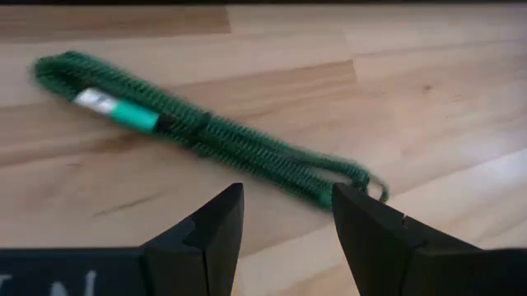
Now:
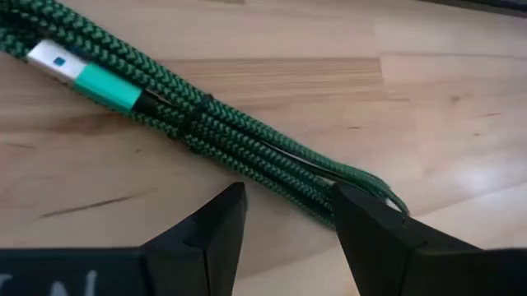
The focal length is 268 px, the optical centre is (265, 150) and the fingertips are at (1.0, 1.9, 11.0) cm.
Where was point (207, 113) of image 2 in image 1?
[209, 126]
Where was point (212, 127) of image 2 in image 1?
[215, 136]
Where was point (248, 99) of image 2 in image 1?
[243, 108]
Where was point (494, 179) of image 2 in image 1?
[469, 155]
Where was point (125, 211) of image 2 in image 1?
[152, 208]
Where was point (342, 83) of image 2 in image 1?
[322, 86]
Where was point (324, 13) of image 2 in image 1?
[300, 30]
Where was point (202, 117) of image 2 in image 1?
[206, 130]
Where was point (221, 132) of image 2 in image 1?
[222, 140]
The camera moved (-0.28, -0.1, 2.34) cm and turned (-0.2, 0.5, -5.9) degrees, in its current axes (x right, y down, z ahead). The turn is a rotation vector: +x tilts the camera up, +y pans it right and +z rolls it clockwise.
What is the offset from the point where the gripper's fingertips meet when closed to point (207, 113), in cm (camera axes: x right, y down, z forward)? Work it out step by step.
Same point in image 1: (209, 126)
Lens distortion: small
Without the rotation = (209, 126) rotated by (0.2, -0.5, 5.9) degrees = (209, 119)
Disparity in y = 119 - 113 = 6 px, too small to triangulate
Estimated depth ≈ 9.1 cm
Right of the camera = (x - centre x) · depth / focal length = (207 - 265) · 9.1 / 268 = -2.0 cm
Down from the camera = (y - centre y) · depth / focal length = (113 - 150) · 9.1 / 268 = -1.3 cm
Offset = (right, down, depth) - fingertips = (-2.0, -1.3, 9.1) - (1.0, 1.9, 11.0) = (-3.0, -3.2, -1.9) cm
Between the fingers? no
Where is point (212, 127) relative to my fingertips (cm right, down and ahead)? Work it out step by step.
Same point in image 1: (215, 136)
Lens distortion: small
Without the rotation = (215, 136) rotated by (0.2, -0.5, 5.9) degrees = (214, 130)
Disparity in y = 130 - 127 = 3 px, too small to triangulate
Estimated depth ≈ 9.2 cm
Right of the camera = (x - centre x) · depth / focal length = (212 - 265) · 9.2 / 268 = -1.8 cm
Down from the camera = (y - centre y) · depth / focal length = (127 - 150) · 9.2 / 268 = -0.8 cm
Offset = (right, down, depth) - fingertips = (-1.8, -0.8, 9.2) - (1.0, 1.9, 11.0) = (-2.8, -2.7, -1.8) cm
Between the fingers? no
